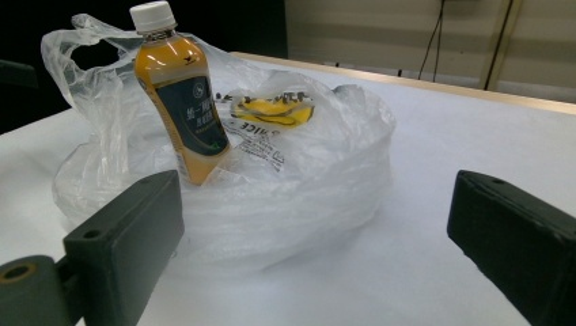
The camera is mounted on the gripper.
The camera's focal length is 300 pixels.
[request] How far does the spot at (484, 97) lie from the point of view of this shot (centimeters)? No need to be exact.
[reply] 38 centimetres.
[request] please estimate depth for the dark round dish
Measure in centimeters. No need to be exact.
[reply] I'd need a view that shows the dark round dish, and this one doesn't.
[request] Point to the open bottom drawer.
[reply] I don't see the open bottom drawer anywhere in the frame.
